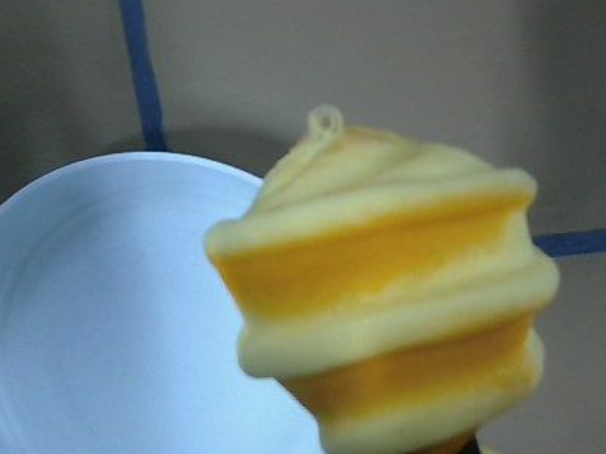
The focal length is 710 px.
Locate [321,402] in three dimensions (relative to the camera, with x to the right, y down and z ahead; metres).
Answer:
(0.003, 0.030, 0.125)

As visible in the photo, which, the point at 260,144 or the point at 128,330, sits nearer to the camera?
the point at 260,144

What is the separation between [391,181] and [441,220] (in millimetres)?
11

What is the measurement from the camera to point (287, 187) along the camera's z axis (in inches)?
5.10

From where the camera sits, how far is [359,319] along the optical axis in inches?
4.65

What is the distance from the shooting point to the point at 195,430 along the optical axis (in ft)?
1.113

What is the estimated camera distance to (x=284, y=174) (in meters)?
0.135

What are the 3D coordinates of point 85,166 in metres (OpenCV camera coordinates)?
(-0.086, -0.024, 0.288)

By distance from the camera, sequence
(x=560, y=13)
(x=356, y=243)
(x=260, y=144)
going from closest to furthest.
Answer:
(x=356, y=243) < (x=560, y=13) < (x=260, y=144)

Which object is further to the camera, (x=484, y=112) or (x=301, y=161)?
(x=484, y=112)

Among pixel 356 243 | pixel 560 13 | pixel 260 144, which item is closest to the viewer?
pixel 356 243

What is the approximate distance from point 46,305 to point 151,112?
10.0cm

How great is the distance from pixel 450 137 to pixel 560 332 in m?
0.097

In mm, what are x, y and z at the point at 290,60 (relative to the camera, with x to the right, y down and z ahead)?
(-5, -69, 290)

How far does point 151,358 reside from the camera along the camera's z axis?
0.334m

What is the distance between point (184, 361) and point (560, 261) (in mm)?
172

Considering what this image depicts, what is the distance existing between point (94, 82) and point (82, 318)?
10.7cm

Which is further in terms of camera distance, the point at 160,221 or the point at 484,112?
the point at 160,221

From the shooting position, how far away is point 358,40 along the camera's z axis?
0.930 feet

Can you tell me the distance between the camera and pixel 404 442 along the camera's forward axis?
0.396 ft

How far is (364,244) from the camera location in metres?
0.117

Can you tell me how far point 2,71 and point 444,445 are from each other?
10.30 inches

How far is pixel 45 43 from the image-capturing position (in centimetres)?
30.4
